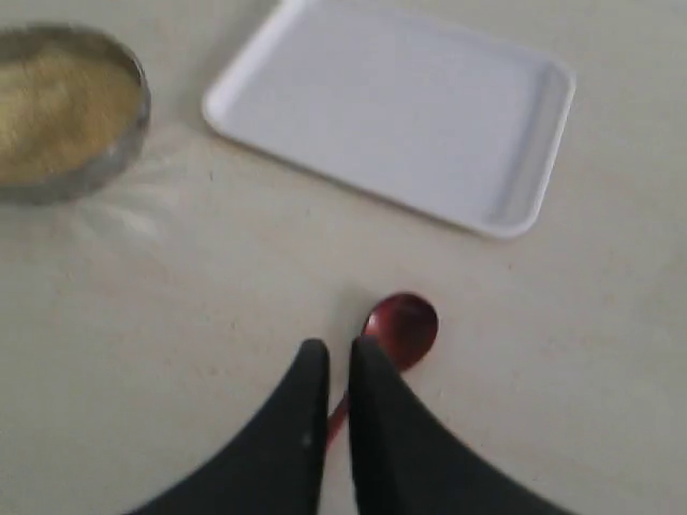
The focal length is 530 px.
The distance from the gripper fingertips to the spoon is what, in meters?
0.212m
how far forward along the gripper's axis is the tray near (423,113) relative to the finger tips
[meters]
0.337m
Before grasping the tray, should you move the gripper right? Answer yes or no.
Yes
